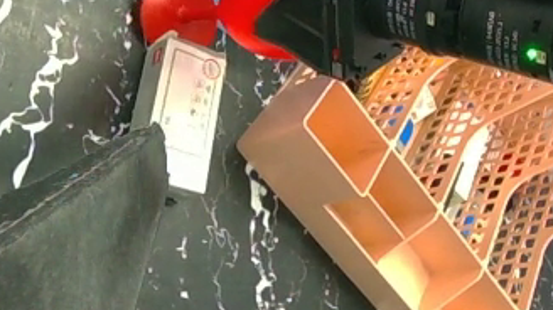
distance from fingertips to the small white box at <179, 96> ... 37.5 cm
